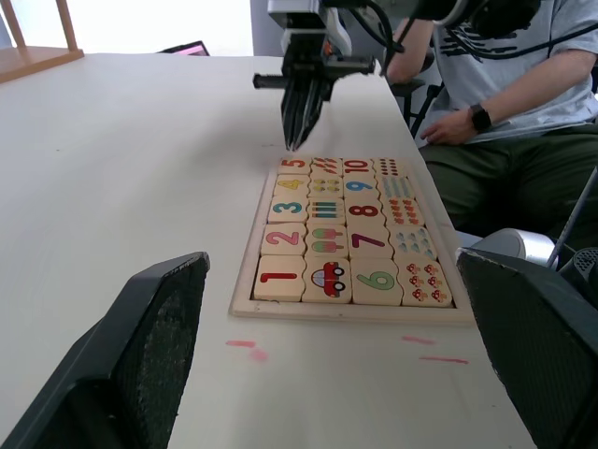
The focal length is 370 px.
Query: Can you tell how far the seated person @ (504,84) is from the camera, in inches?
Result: about 37.3 inches
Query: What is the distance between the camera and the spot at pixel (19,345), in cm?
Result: about 18.1 centimeters
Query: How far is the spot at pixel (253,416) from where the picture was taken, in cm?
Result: about 15.6 centimeters
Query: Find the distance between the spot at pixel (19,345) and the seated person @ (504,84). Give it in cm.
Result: about 110.2 centimeters
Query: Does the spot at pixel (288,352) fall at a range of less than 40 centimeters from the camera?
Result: yes
